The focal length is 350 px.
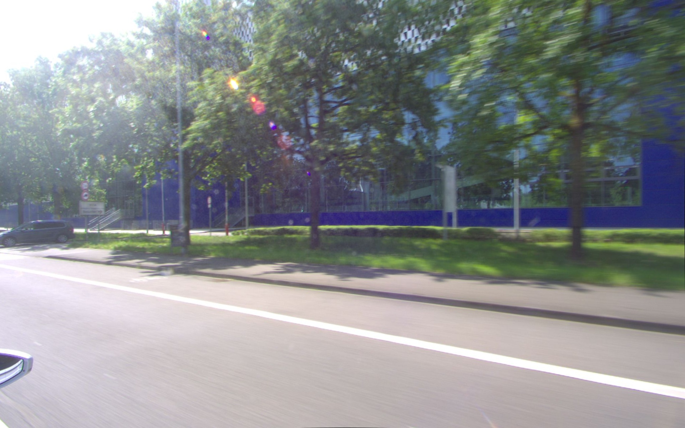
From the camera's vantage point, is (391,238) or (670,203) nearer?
(391,238)

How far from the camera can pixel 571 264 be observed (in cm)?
1049

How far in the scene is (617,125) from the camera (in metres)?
12.1

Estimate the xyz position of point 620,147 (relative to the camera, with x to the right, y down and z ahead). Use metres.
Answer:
(10.14, -2.55, 12.79)

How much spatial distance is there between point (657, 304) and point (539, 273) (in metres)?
2.45

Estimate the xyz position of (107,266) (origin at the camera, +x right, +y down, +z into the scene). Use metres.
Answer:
(-8.42, 1.60, 12.52)

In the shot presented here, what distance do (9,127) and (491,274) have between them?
43.0m

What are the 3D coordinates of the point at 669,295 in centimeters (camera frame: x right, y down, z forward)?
(586, 129, 628)

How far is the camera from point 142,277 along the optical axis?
10058 mm

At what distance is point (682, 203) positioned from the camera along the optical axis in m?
24.8

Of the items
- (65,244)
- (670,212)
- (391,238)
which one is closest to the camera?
(391,238)

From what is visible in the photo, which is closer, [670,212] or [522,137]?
[522,137]

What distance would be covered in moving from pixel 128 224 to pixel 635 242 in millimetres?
58500

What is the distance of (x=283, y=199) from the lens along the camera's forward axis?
6744 cm

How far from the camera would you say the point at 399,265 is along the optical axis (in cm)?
978

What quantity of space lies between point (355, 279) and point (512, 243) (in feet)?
39.7

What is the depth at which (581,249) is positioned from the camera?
34.6 ft

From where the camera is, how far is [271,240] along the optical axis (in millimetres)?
22181

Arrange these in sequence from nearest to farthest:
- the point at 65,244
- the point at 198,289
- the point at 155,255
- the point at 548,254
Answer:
the point at 198,289 < the point at 548,254 < the point at 155,255 < the point at 65,244

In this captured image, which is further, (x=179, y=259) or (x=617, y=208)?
(x=617, y=208)

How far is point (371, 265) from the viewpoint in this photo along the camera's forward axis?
10.2 meters

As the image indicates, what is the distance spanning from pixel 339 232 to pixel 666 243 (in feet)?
53.3

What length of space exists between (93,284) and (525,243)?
1761cm
